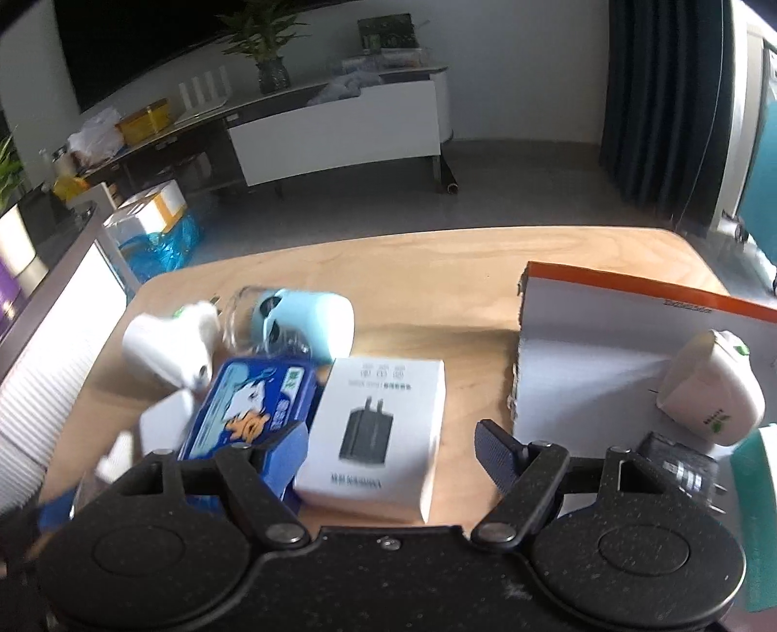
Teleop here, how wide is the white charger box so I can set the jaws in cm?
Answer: approx. 5.6 centimeters
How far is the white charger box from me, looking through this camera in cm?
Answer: approx. 15.0 centimeters
